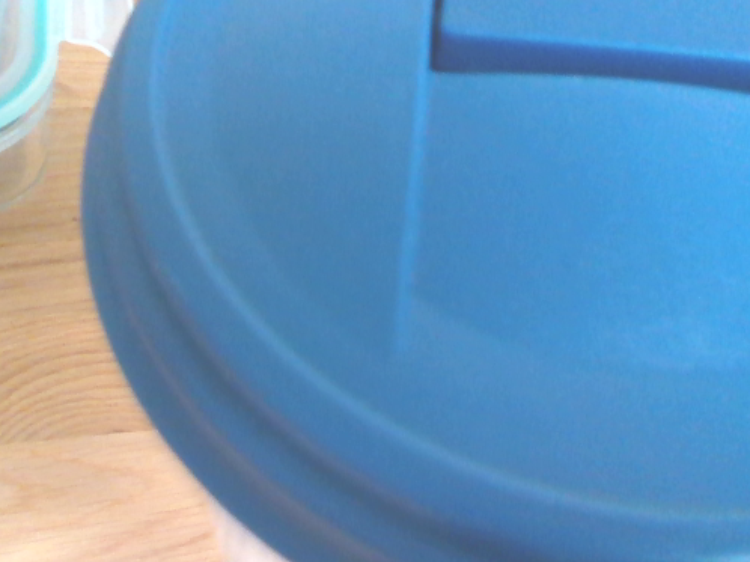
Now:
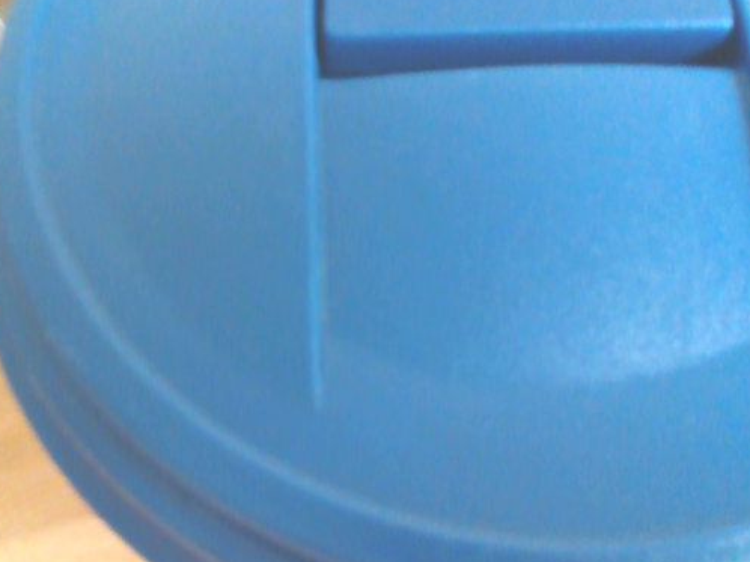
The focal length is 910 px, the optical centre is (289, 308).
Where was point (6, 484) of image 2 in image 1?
[45, 390]
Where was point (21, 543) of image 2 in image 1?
[48, 445]
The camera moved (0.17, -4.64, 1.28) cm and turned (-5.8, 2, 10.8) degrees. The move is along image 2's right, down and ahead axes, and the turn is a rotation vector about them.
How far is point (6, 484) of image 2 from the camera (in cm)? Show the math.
Match in image 1: (45, 390)
Lens distortion: small
Without the rotation = (45, 390) rotated by (5.8, -2, -10.8) degrees = (24, 346)
Shift in y = 346 - 484 = -138 px
Pixels from centre = 346 - 308 = 38 px
Depth = (focal length * move down - pixels from centre * move ahead) / shift = (910 * (-4.64) - 38 * 1.28) / (-138) = (-4222.4 - 48.64) / (-138) = -4271.04 / (-138) = 30.9 cm
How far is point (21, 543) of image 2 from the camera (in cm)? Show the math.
Match in image 1: (48, 445)
Lens distortion: small
Without the rotation = (48, 445) rotated by (5.8, -2, -10.8) degrees = (38, 399)
Shift in y = 399 - 543 = -144 px
Pixels from centre = 399 - 308 = 91 px
Depth = (focal length * move down - pixels from centre * move ahead) / shift = (910 * (-4.64) - 91 * 1.28) / (-144) = (-4222.4 - 116.48) / (-144) = -4338.88 / (-144) = 30.1 cm
